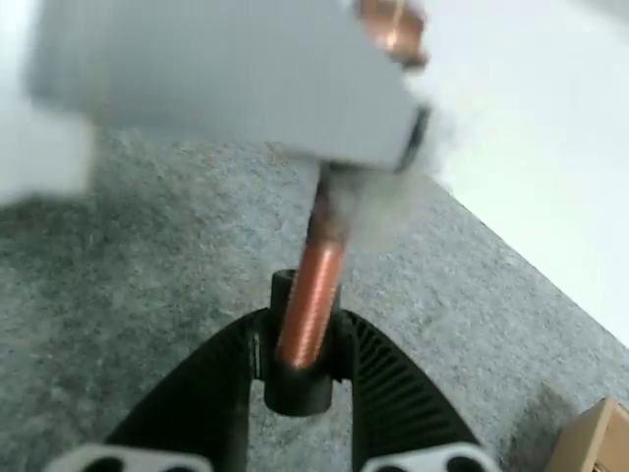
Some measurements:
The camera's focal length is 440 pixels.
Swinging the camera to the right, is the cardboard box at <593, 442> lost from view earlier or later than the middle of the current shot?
later
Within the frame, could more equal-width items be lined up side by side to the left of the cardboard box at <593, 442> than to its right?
yes
